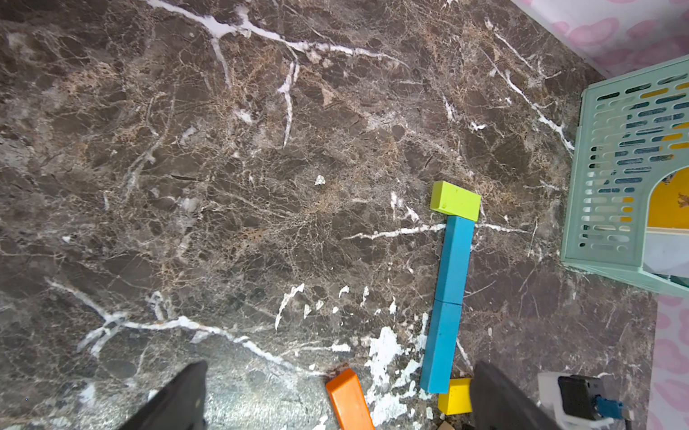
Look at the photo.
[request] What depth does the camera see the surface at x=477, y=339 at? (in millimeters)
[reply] 378 millimeters
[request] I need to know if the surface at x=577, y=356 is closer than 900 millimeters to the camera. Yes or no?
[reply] yes
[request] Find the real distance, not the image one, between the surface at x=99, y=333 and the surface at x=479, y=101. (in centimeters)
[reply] 43.2 centimeters
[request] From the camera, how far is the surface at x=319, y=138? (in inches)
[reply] 11.1 inches
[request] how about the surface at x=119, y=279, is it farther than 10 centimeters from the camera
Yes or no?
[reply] yes
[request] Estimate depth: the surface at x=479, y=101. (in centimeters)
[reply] 37.6 centimeters
